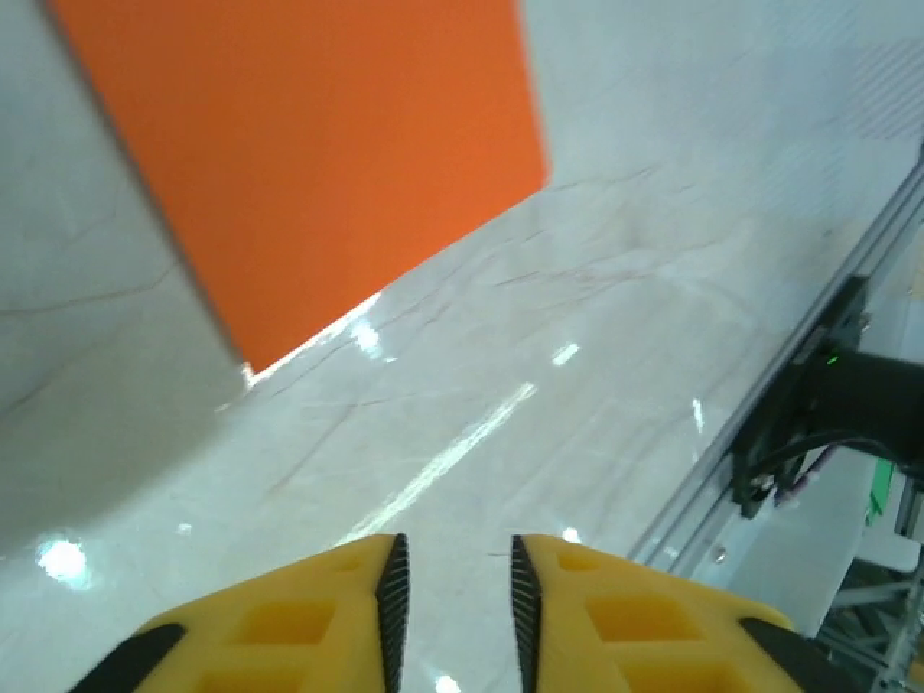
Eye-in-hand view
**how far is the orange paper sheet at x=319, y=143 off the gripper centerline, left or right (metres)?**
0.026m left

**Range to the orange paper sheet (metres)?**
0.107m

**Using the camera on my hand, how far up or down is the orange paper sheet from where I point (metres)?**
0.060m up

